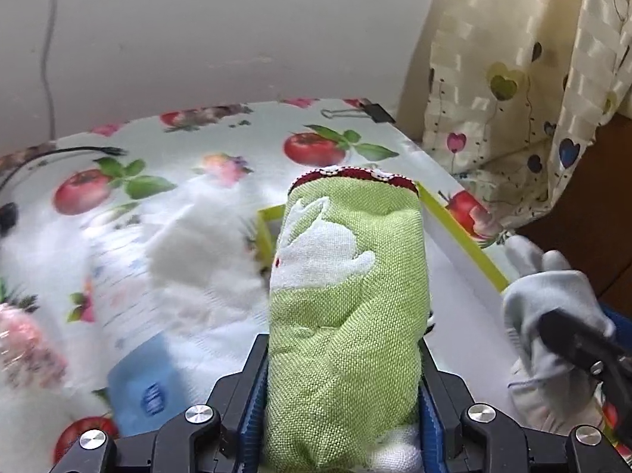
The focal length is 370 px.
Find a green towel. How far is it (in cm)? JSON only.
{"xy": [349, 267], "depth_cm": 10.9}
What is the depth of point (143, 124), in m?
0.363
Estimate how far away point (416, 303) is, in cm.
10.2
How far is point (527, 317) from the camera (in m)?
0.157
